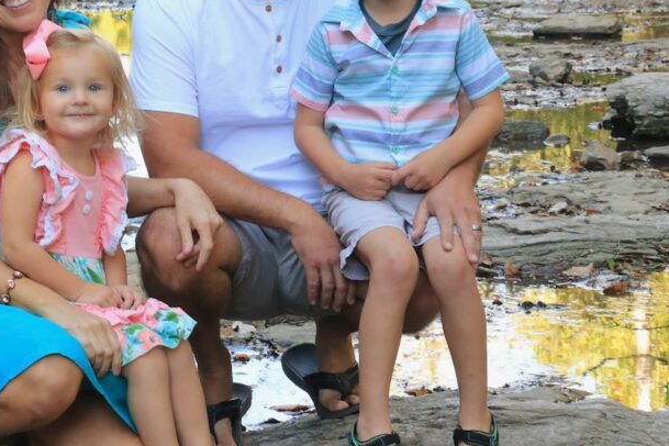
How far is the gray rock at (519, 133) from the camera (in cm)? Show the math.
Edges: (499, 131), (549, 132)
Real size ≈ 31.5 cm
Apparent size = √((549 - 499)² + (132 - 131)²) = 50 px
Focal length ≈ 1260 px
Depth = focal length · real size / apparent size = 1260 · 31.5 / 50 = 793.8 cm
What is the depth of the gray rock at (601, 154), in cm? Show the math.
Edges: (575, 156), (621, 156)
Real size ≈ 25.8 cm
Apparent size = 621 - 575 = 46 px
Depth = focal length · real size / apparent size = 1260 · 25.8 / 46 = 706.7 cm
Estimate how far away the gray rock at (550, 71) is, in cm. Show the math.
Edges: (528, 71), (572, 71)
Real size ≈ 34.6 cm
Apparent size = 572 - 528 = 44 px
Depth = focal length · real size / apparent size = 1260 · 34.6 / 44 = 990.8 cm
